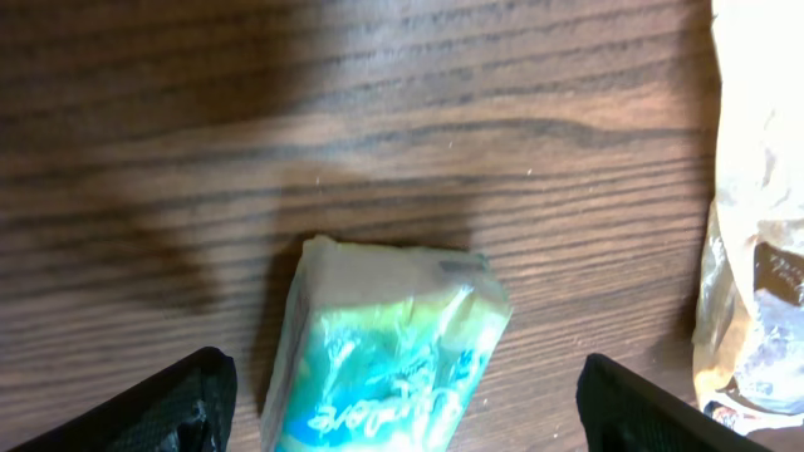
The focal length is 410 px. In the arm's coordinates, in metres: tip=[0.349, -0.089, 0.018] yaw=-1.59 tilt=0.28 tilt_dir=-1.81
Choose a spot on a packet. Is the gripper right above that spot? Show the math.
Packet: pixel (397, 313)
Where the gripper would land: (399, 371)
Offset right in the picture: about 0.000 m
Offset up in the picture: about 0.017 m
Picture right, in the arm's axes = (cos(yaw), sin(yaw)) = (cos(-1.59), sin(-1.59)) = (-0.019, -1.000)
Picture up, in the arm's axes = (-sin(yaw), cos(yaw)) = (1.000, -0.019)
Move = offset right * picture right + offset up * picture up = 0.000 * (-0.019, -1.000) + 0.017 * (1.000, -0.019) = (0.017, 0.000) m
Target = tip + move = (0.349, -0.089) + (0.017, 0.000) = (0.366, -0.089) m
Length of the move = sqrt(0.017^2 + 0.000^2) = 0.017 m
Lined up (within 0.02 m)? 0.017 < 0.02, so yes
